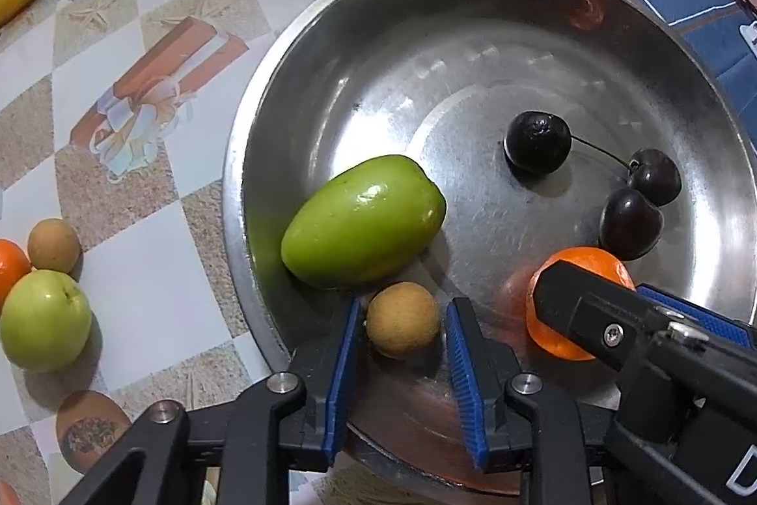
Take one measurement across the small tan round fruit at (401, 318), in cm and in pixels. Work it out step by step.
Real size ≈ 2.2 cm
Opposite edges: (386, 289), (417, 349)
Size in pixels = √((417 - 386)² + (349 - 289)²) = 68 px
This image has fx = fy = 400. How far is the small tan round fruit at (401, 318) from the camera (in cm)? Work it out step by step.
Depth = focal length × real size / size in pixels = 400 × 2.2 / 68 = 12.9 cm
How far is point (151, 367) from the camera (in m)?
0.128
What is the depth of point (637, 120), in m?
0.179
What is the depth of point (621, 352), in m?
0.074
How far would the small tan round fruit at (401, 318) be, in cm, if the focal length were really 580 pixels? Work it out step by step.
Depth = focal length × real size / size in pixels = 580 × 2.2 / 68 = 18.8 cm
